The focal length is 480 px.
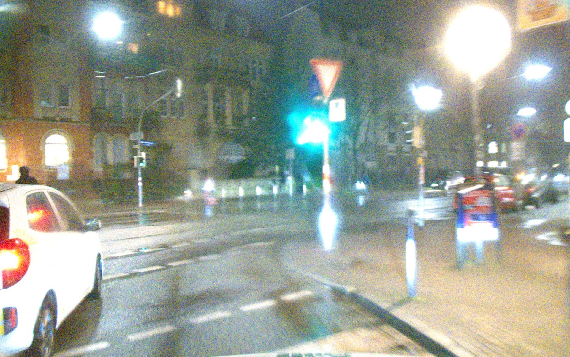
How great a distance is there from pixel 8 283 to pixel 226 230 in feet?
36.7

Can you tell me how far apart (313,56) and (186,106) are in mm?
31917

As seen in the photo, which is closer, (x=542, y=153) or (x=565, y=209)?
(x=565, y=209)

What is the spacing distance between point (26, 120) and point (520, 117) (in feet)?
96.0

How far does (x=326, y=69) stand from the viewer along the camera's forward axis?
10.3 meters

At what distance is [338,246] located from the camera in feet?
35.1

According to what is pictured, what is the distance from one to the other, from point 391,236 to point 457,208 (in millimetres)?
4284

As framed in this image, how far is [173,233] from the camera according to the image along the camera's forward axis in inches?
538

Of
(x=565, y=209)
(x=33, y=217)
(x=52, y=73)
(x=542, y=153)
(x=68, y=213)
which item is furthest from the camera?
(x=52, y=73)

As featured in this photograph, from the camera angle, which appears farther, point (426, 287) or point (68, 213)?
point (426, 287)

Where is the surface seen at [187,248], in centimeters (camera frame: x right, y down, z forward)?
(-229, 155, 1074)

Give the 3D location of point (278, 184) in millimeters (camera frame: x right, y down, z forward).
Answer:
(-885, 726, 39862)

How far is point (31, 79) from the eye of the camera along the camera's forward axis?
31669 mm

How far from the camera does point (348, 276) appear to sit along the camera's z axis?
736 centimetres

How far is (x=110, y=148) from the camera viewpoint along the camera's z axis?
1405 inches

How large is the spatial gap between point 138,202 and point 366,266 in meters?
25.2

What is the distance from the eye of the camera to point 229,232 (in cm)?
1423

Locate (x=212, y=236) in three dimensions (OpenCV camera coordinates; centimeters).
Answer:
(-206, 155, 1275)

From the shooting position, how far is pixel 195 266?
8.63 metres

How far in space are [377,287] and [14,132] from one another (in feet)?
104

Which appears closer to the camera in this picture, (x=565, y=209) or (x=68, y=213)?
(x=68, y=213)

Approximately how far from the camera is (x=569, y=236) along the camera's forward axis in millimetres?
9688

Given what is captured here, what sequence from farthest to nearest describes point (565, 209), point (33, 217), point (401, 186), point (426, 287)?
point (401, 186) → point (565, 209) → point (426, 287) → point (33, 217)
